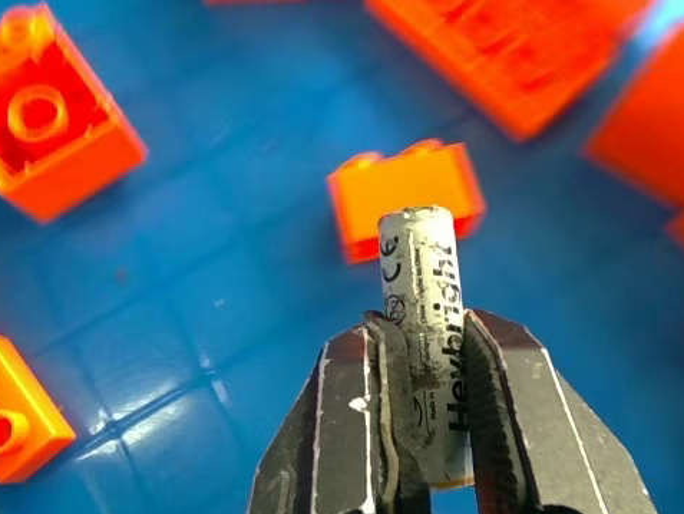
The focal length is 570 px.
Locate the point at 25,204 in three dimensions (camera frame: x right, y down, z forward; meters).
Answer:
(-0.074, -0.012, 0.136)

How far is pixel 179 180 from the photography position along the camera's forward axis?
0.149 metres

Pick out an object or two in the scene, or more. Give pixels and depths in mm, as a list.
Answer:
- silver-grey battery [425,339]: 94 mm

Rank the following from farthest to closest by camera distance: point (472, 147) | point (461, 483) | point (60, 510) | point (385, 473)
point (472, 147)
point (60, 510)
point (461, 483)
point (385, 473)

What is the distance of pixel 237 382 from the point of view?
0.437 feet

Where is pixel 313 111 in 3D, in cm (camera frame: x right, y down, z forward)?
(-0.8, -3.9, 15.5)

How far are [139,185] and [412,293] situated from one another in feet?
0.284

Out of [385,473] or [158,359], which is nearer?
[385,473]

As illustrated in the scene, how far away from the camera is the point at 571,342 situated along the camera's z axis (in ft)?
0.436

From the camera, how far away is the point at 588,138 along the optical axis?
0.151 meters

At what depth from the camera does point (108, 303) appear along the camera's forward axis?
0.139 metres

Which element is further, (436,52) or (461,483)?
(436,52)

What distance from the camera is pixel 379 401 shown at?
73mm

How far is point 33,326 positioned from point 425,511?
11.0 centimetres

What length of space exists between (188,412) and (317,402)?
69 mm

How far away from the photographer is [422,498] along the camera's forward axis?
0.065 meters

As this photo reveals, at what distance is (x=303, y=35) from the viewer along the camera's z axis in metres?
0.163

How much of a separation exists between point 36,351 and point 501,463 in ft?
0.374
